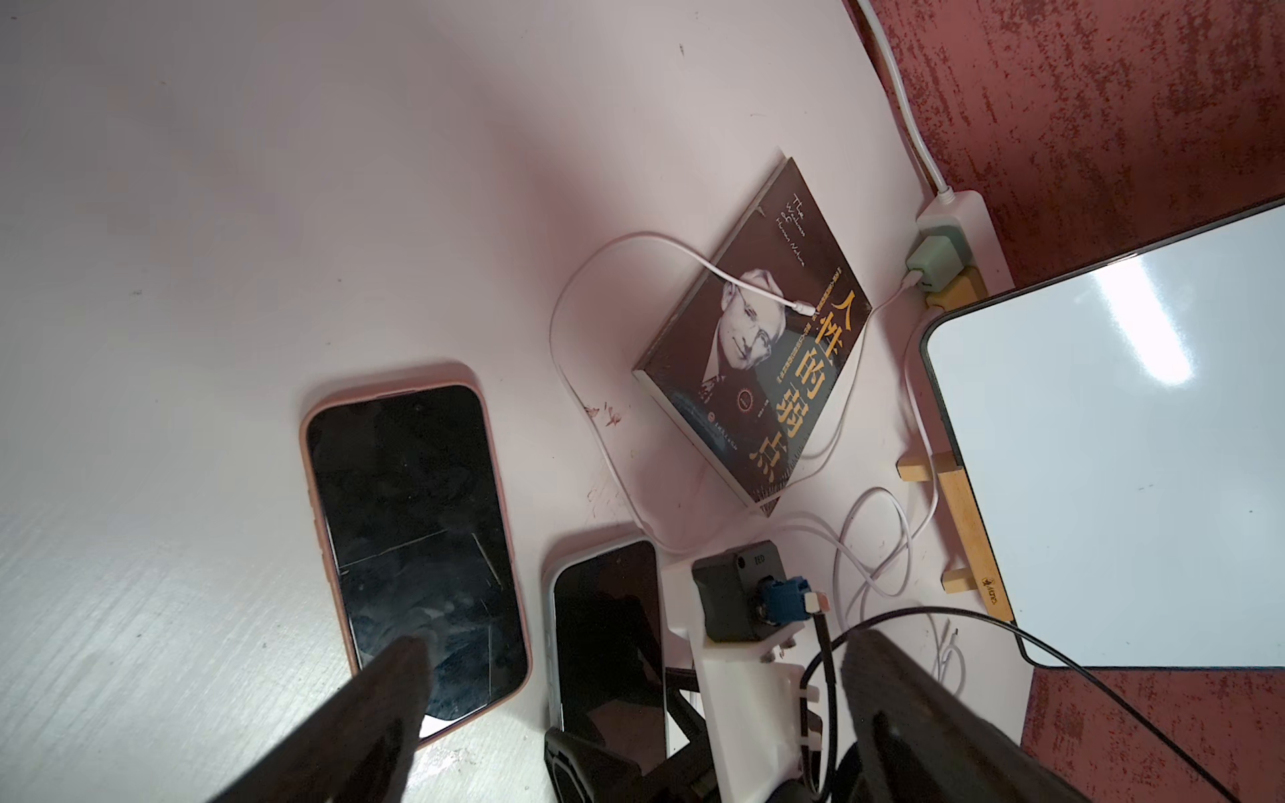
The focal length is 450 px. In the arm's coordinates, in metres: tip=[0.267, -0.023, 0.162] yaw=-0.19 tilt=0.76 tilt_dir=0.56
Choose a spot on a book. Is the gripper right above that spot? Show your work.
Book: at (743, 363)
Going straight down, the gripper lands at: (467, 520)
Offset right in the picture ≈ 0.179 m
Offset up in the picture ≈ 0.077 m
Picture right, in the arm's axes = (cos(yaw), sin(yaw)) = (cos(-0.19), sin(-0.19)) = (0.982, -0.189)
Picture up, in the arm's axes = (-sin(yaw), cos(yaw)) = (0.189, 0.982)
Move = offset right * picture right + offset up * picture up = 0.179 * (0.982, -0.189) + 0.077 * (0.189, 0.982) = (0.190, 0.042) m
Goal = tip + move = (0.267, -0.023) + (0.190, 0.042) = (0.457, 0.019) m
Length of the move = sqrt(0.190^2 + 0.042^2) = 0.195 m
Lined up (within 0.02 m)? 0.195 >= 0.02, so no
